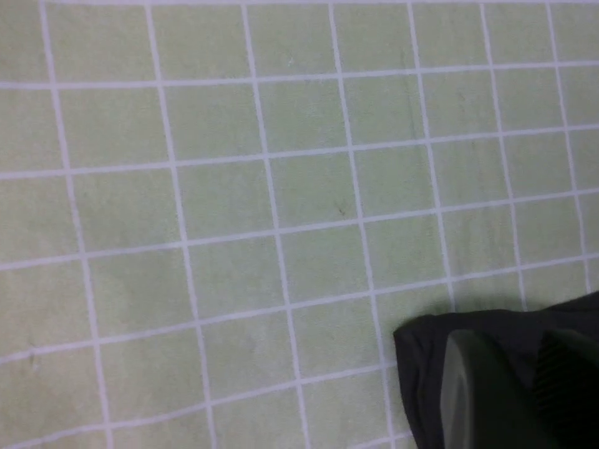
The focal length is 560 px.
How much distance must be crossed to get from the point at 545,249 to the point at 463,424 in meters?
0.274

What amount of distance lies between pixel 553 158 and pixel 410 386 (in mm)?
166

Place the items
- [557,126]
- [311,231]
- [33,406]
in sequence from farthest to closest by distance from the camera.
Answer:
[557,126], [311,231], [33,406]

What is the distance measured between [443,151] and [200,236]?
0.147 metres

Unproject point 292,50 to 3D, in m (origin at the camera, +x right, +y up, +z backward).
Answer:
(-0.003, 0.092, -0.299)

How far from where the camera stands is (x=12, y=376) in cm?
25.0

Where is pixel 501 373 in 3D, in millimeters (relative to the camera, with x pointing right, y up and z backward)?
(35, -26, -98)

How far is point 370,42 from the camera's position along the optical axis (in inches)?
12.31

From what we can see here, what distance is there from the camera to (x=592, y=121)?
35.7 centimetres

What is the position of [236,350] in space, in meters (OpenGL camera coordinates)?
(-0.032, -0.064, -0.284)

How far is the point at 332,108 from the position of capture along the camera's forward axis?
0.999ft

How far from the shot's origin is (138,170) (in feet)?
0.896

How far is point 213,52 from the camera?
11.26 inches

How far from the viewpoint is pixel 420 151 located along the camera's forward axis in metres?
0.319

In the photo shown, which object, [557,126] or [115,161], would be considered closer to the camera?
[115,161]

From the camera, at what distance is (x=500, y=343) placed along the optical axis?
306 millimetres

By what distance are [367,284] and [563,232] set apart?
13.3 centimetres

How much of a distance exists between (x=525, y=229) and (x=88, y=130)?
25.0 cm

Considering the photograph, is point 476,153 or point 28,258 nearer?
point 28,258

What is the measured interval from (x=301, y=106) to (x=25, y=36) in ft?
0.438

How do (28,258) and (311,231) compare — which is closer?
(28,258)

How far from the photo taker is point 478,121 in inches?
13.06

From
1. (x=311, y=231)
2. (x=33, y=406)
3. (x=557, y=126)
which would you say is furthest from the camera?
(x=557, y=126)
